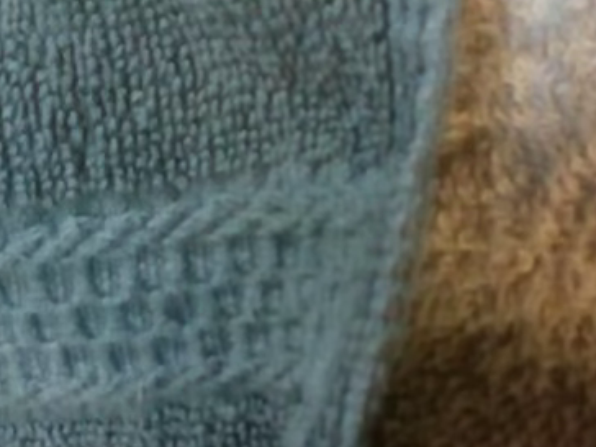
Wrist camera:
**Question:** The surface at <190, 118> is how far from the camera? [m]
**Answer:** 0.122 metres.

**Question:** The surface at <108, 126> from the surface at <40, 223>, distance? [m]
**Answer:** 0.015 metres.

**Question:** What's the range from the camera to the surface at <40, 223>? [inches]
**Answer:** 5.0 inches.

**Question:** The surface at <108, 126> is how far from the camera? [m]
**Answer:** 0.124 metres.

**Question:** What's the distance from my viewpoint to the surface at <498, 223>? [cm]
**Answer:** 11.4 centimetres.

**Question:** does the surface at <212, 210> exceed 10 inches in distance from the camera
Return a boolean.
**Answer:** False

